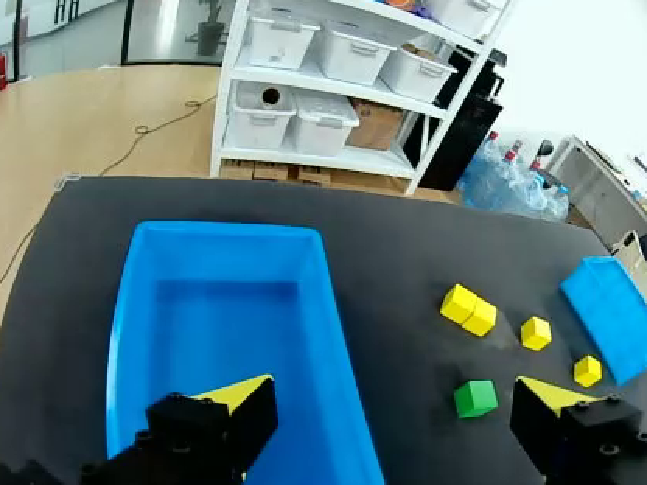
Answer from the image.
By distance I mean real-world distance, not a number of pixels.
- spatial distance the spot at pixel 548,17 to the spot at pixel 456,16: 1.02 meters
- spatial distance the spot at pixel 543,266 to the spot at pixel 426,429: 0.41 meters
- spatial distance the spot at pixel 218,27 to the spot at pixel 450,109: 1.85 meters
